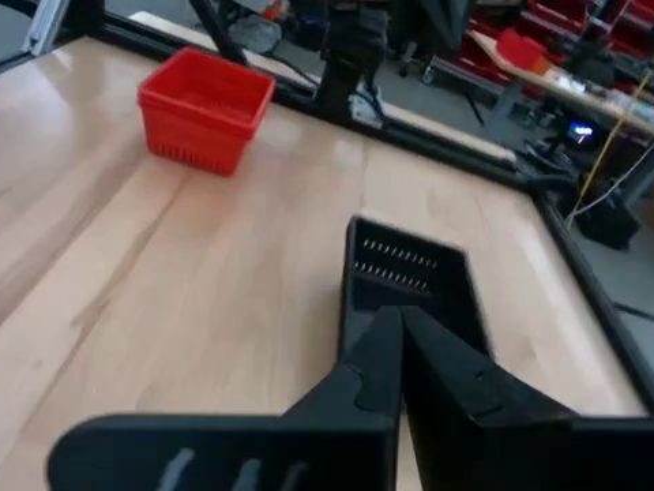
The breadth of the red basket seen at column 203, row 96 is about 109 mm.
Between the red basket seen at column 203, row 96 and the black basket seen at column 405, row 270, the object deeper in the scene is the red basket.
